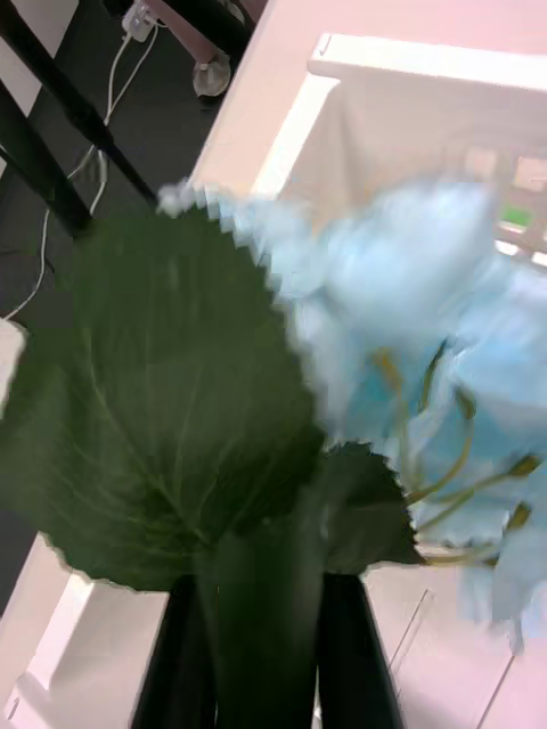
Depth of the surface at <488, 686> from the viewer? 24 centimeters
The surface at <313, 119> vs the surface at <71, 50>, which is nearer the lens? the surface at <313, 119>
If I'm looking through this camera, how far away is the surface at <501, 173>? 22 centimeters
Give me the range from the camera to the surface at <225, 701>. 7 centimeters
